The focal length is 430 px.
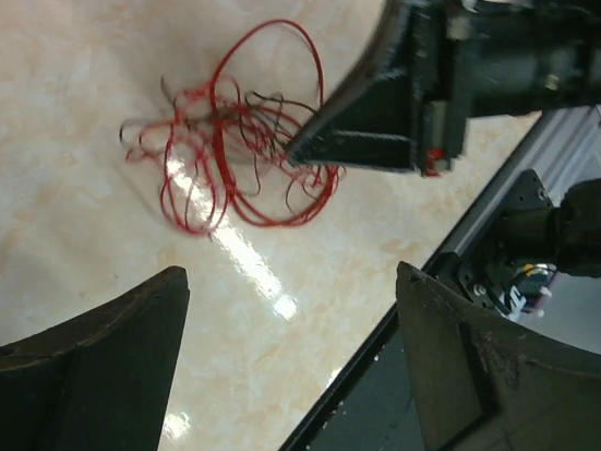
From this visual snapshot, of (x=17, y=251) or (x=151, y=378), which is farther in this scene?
(x=17, y=251)

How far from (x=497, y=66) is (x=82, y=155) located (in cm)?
25.8

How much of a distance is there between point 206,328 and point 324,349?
4.39 inches

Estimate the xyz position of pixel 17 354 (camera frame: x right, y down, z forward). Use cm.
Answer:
(-4.9, 2.2, 7.2)

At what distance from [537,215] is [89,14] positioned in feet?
1.496

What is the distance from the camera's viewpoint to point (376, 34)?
0.772ft

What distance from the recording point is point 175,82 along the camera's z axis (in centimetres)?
31.9

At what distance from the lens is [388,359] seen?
1.339 feet

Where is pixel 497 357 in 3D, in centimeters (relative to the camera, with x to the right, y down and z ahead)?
(3.4, 2.3, 7.5)

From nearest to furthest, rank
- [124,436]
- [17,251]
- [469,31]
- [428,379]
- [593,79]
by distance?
[124,436], [428,379], [469,31], [593,79], [17,251]

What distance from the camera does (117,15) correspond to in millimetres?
299

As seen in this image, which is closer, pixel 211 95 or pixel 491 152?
pixel 211 95

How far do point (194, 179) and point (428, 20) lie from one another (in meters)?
0.196

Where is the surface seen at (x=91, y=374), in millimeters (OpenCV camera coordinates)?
(-39, 28, 78)

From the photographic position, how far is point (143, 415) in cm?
10.4

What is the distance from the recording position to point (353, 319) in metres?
0.395

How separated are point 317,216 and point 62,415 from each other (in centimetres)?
32.0

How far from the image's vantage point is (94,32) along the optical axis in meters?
0.291

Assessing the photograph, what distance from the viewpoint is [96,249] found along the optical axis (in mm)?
284

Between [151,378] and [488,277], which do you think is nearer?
[151,378]

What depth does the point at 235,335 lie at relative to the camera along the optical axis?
0.333m

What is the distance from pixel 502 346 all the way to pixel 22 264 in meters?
0.279

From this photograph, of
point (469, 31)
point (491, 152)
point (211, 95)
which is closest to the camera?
point (469, 31)
